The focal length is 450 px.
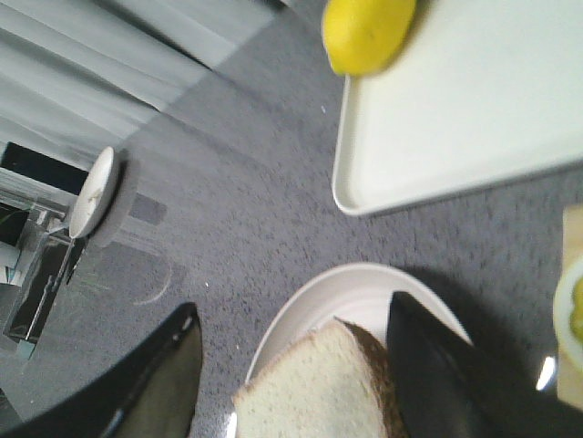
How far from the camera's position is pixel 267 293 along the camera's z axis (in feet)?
1.232

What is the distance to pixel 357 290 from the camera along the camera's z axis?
283mm

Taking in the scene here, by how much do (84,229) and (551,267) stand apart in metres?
0.937

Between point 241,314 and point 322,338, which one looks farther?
point 241,314

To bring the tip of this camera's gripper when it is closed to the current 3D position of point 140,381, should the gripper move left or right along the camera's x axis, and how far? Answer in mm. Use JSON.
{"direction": "left", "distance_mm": 28}

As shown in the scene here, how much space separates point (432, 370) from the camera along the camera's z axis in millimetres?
83

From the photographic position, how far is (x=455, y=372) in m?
0.076

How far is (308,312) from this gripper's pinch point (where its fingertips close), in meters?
0.197

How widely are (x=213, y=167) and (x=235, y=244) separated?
0.159 meters

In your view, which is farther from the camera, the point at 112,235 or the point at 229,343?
the point at 112,235

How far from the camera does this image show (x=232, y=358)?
0.376m

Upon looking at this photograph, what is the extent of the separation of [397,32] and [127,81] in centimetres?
62.8

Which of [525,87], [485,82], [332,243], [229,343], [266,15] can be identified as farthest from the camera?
[266,15]

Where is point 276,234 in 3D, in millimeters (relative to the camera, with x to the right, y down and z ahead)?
(-11, 24, 399)

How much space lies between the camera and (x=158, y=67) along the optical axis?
773mm

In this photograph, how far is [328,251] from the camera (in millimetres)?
337

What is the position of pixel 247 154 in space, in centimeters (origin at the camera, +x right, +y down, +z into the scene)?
(-4.7, -6.1, 51.1)

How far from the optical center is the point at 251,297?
1.282 feet

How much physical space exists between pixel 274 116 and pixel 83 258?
653mm

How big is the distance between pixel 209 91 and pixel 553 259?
0.582 meters

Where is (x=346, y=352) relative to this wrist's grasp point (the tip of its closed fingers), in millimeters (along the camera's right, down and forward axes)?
(24, 35, 93)

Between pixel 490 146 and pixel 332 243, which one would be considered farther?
pixel 332 243

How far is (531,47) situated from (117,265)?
66.8cm

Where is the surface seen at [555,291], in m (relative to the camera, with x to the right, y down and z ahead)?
(0.122, 0.038, 0.207)

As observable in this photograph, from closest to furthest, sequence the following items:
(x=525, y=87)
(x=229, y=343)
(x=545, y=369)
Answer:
(x=545, y=369) < (x=525, y=87) < (x=229, y=343)

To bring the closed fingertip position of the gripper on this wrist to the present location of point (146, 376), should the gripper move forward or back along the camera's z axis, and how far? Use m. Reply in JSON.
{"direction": "back", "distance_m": 0.038}

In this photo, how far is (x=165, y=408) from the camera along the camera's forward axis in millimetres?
83
